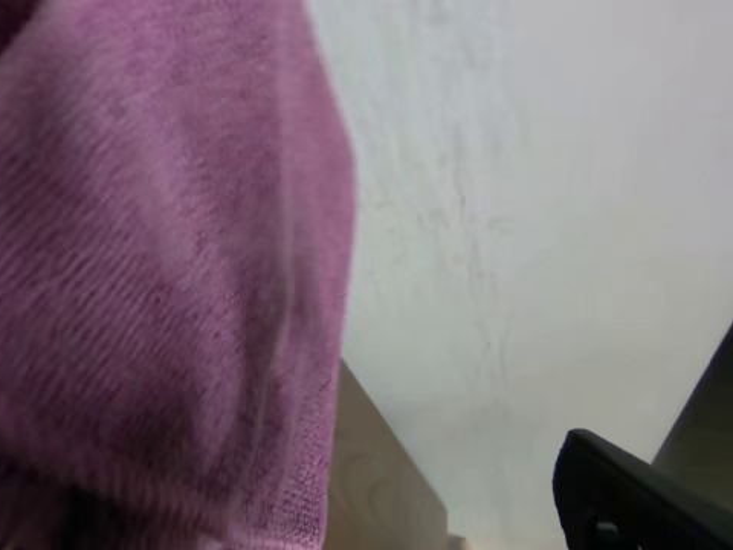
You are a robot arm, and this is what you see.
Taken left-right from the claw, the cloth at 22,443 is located 0.04 m left.
